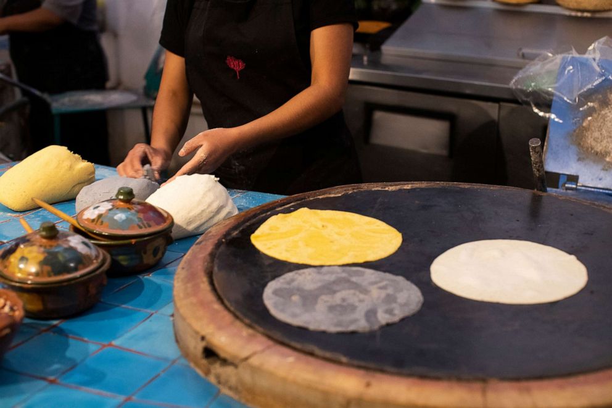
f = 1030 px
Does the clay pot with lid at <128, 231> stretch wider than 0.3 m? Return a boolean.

False

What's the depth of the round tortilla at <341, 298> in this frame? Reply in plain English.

About 1.17 m from the camera.

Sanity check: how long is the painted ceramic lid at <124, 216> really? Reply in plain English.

Looks like 0.12 m.

